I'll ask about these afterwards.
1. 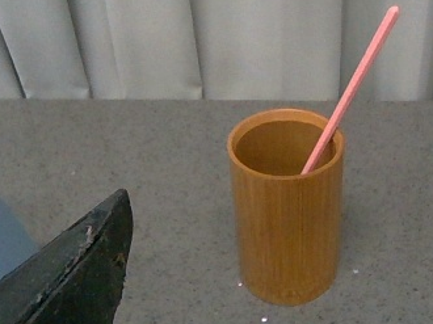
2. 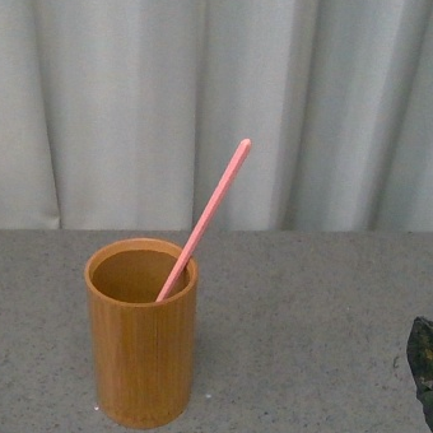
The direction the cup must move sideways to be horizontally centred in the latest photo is right.
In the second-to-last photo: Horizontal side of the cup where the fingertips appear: right
